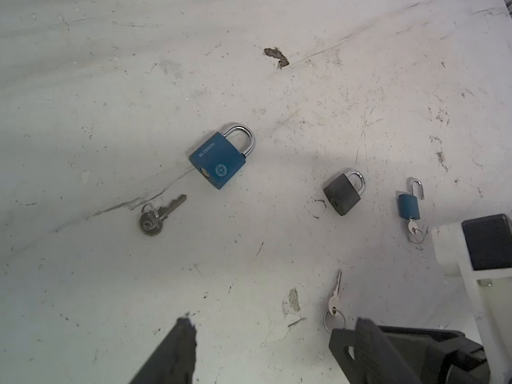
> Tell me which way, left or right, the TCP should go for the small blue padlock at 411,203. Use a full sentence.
The small blue padlock at 411,203 lies to the gripper's right.
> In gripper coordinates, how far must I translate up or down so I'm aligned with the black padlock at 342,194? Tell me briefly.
Go 7.5 cm down.
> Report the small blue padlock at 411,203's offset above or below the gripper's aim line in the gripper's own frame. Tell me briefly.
It's 10.3 cm down.
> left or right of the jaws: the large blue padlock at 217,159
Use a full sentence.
With respect to the fingers, the large blue padlock at 217,159 is located on the left.
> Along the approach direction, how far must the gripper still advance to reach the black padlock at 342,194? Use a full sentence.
In the gripper's forward direction, the gap from the tips to the black padlock at 342,194 measures 20.2 cm.
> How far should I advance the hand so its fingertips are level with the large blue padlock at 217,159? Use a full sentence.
To be level with the large blue padlock at 217,159, the gripper must still advance 17.8 cm.
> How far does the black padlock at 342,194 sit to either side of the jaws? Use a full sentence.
Centering the tool tip on the black padlock at 342,194 calls for a sideways translation of 6.8 cm right.
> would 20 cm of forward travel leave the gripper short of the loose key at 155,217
Nope
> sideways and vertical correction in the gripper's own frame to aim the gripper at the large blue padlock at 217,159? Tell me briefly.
The gripper should go 5.1 cm left and 2.6 cm down.
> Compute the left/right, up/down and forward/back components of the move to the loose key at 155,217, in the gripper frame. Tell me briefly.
Shift 9.6 cm left, 5.4 cm down and 13.7 cm forward.
